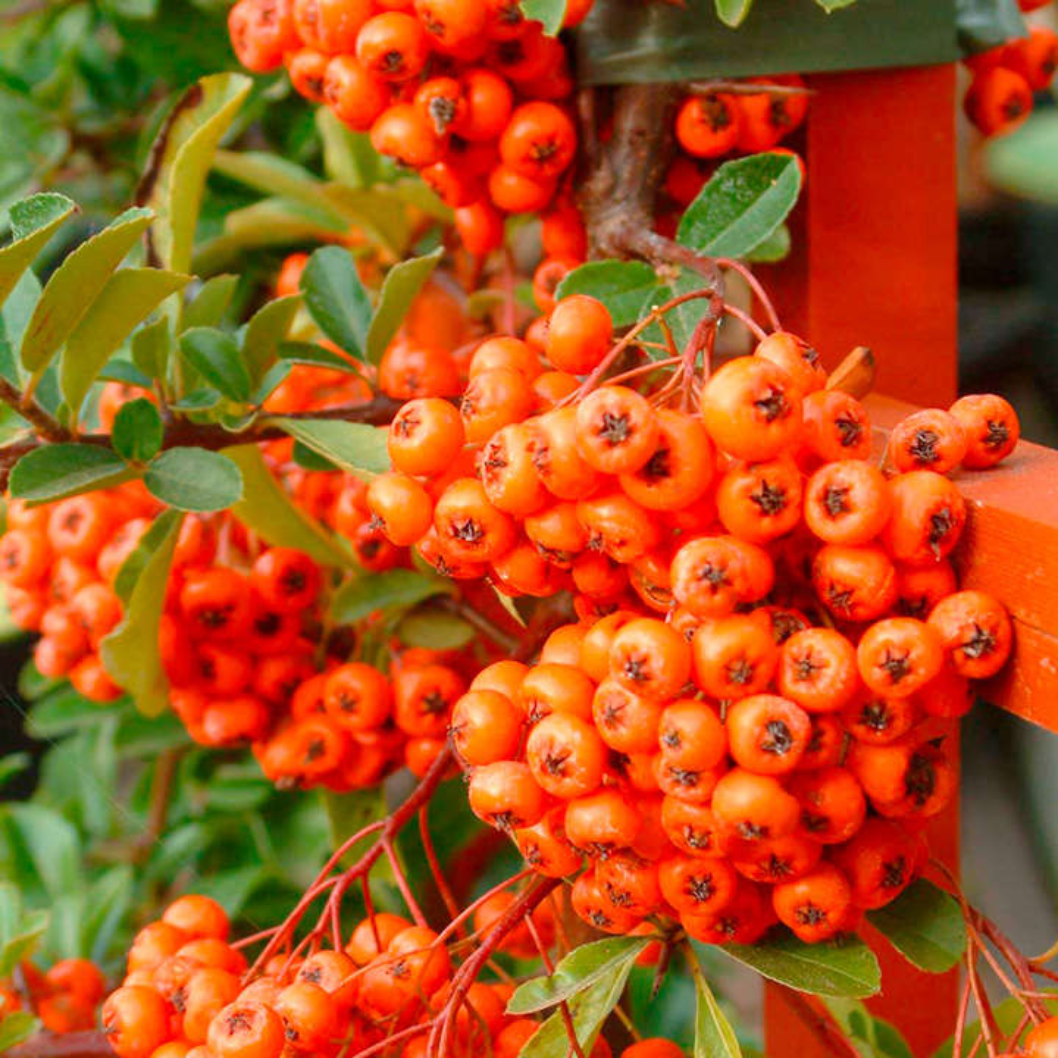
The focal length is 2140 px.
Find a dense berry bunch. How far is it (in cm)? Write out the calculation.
Position in the image: (742, 635)
Endpoints: (517, 340), (883, 900)
Apparent size = sqrt((883 - 517)**2 + (900 - 340)**2) = 669 px
Actual size ~ 6.0 cm
Distance = focal length * actual size / apparent size = 2140 * 6.0 / 669 = 19.2 cm
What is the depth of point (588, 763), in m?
0.192
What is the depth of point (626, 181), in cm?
24.9
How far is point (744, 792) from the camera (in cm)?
18.7
